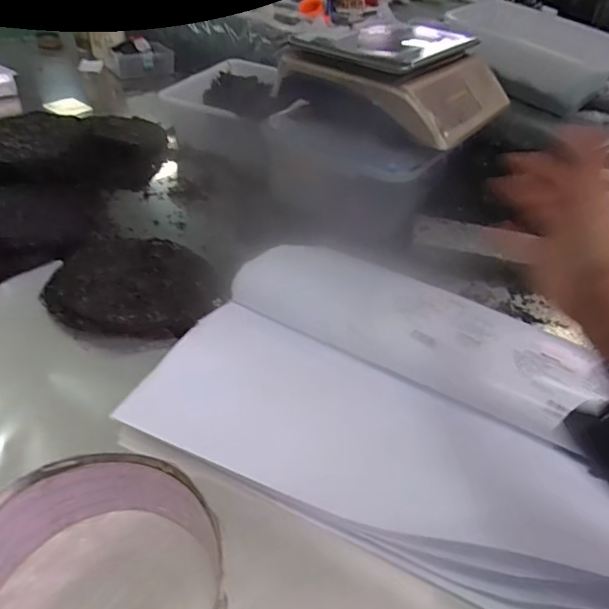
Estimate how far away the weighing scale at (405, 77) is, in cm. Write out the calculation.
Opposite edges: (289, 37), (504, 110)
Physical size ≈ 41.3 cm
Apparent size = sqrt((504 - 289)^2 + (110 - 37)^2) = 227 px
Focal length ≈ 490 px
Distance from the camera = focal length * physical size / apparent size = 490 * 41.3 / 227 = 89.1 cm
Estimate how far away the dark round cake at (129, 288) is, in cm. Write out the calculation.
Opposite edges: (40, 295), (218, 295)
Physical size ≈ 24.5 cm
Apparent size = 218 - 40 = 178 px
Distance from the camera = focal length * physical size / apparent size = 490 * 24.5 / 178 = 67.4 cm
